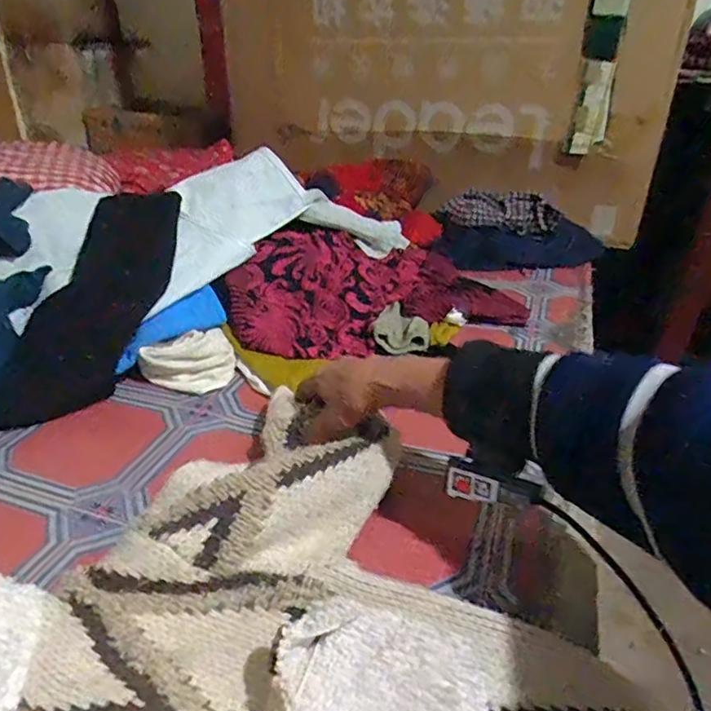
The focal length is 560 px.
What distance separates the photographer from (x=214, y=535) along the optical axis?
1.277 ft

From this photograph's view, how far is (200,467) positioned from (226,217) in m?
0.460

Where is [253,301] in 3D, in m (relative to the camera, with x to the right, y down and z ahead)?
(-0.132, -0.070, 0.722)

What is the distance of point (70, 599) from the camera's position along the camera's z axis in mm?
388

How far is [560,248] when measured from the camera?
1.094 meters

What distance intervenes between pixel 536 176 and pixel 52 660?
1216mm

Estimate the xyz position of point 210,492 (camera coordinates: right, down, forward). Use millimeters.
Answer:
(-105, 99, 405)

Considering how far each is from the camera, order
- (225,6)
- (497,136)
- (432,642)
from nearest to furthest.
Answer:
(432,642) → (497,136) → (225,6)

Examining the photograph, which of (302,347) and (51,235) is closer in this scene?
(302,347)

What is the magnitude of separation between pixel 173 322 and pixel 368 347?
24.8 centimetres

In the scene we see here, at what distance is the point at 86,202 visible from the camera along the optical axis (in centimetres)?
97.1

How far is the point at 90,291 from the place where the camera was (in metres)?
0.721

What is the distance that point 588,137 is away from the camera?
3.498ft

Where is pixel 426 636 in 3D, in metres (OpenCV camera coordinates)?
(0.046, 0.183, 0.364)

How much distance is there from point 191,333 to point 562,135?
2.623 feet

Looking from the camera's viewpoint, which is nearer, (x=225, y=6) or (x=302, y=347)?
(x=302, y=347)

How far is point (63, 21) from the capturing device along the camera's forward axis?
1770 millimetres

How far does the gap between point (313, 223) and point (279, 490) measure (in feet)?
1.721

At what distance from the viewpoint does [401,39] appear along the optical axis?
124.5cm

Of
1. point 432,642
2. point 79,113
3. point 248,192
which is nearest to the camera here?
point 432,642

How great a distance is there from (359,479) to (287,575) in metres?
0.092

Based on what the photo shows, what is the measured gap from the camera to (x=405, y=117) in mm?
1172

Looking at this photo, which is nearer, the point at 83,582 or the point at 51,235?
the point at 83,582
